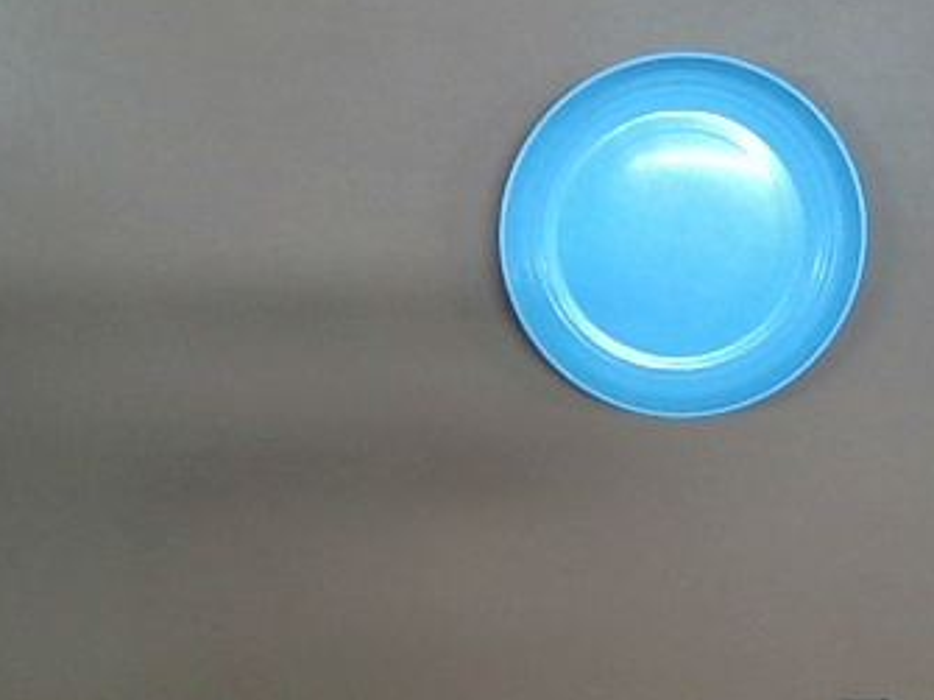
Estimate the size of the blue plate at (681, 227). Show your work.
Real span ≈ 19.7 cm
Opposite edges: (500, 235), (865, 235)
Span in pixels = 865 − 500 = 365 px
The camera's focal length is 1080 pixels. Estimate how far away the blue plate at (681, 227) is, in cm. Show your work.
Distance from the camera = focal length × real span ÷ span in pixels = 1080 × 19.7 ÷ 365 = 58.3 cm
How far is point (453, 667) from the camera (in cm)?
65.1
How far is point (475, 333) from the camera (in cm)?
61.7
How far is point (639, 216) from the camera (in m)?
0.60
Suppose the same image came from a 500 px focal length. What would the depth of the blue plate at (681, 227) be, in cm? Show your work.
Distance from the camera = focal length × real span ÷ span in pixels = 500 × 19.7 ÷ 365 = 27.0 cm
